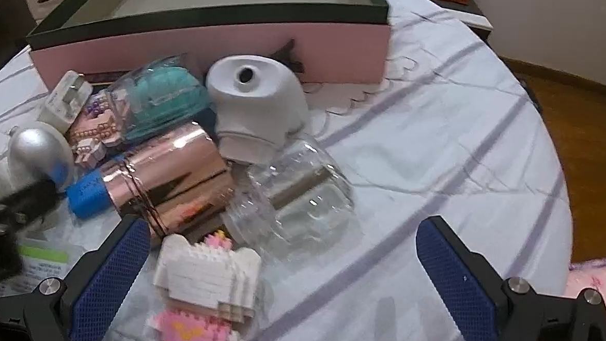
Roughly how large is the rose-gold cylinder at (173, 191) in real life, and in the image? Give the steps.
Physical size ≈ 4.3 cm
Endpoints: (146, 142), (193, 226)
Size in the image = √((193 − 146)² + (226 − 142)²) = 96 px
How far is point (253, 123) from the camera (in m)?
0.156
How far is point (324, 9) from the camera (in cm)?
18.3
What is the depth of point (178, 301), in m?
0.104
